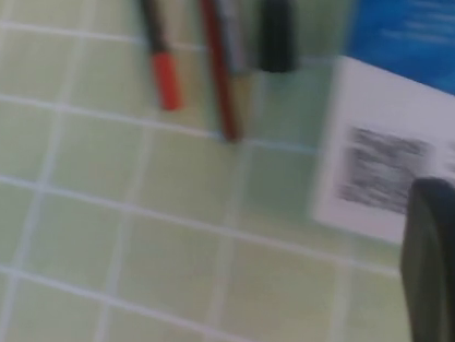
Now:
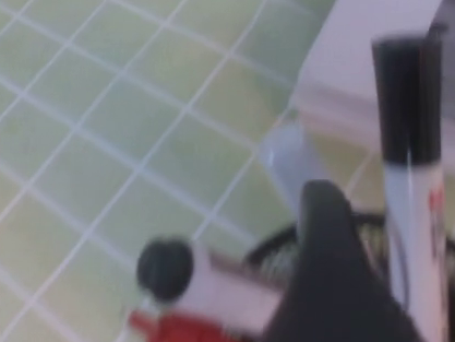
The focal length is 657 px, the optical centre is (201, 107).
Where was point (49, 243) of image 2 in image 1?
out of view
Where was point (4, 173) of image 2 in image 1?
out of view
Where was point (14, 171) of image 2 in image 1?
out of view
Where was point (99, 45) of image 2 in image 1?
out of view
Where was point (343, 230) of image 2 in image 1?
on the gripper
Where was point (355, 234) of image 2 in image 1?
on the gripper
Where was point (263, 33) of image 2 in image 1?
out of view
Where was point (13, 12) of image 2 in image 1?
out of view
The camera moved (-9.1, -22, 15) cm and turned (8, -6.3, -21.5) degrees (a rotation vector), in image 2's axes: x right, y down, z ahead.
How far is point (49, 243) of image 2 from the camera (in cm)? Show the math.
In image 1: out of view, so can't triangulate
Depth by eye: about 32.4 cm
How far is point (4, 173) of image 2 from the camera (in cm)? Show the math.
In image 1: out of view, so can't triangulate
Depth by eye: about 35.4 cm
